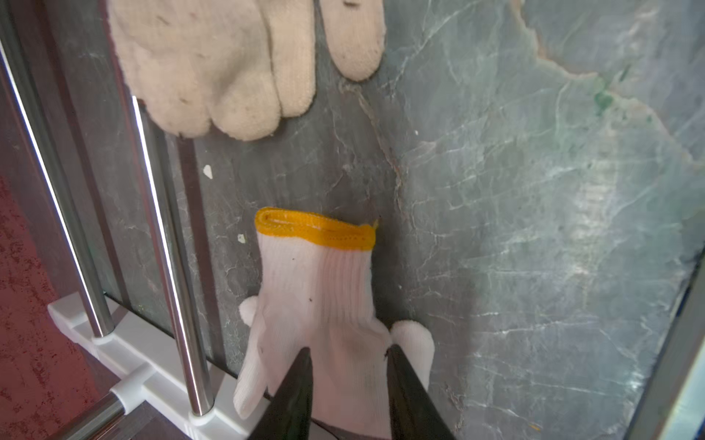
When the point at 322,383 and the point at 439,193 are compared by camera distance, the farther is the point at 322,383.
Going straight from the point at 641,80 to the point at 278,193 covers 15.3 centimeters.
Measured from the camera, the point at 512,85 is 8.8 centimeters away.
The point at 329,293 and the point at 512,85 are 11.3 centimeters apart.
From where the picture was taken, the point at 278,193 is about 14.9 centimeters away.
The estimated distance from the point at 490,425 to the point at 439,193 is 12.0 centimeters.
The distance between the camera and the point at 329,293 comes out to 12.8 centimeters.
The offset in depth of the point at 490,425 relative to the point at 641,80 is 5.5 centimeters.
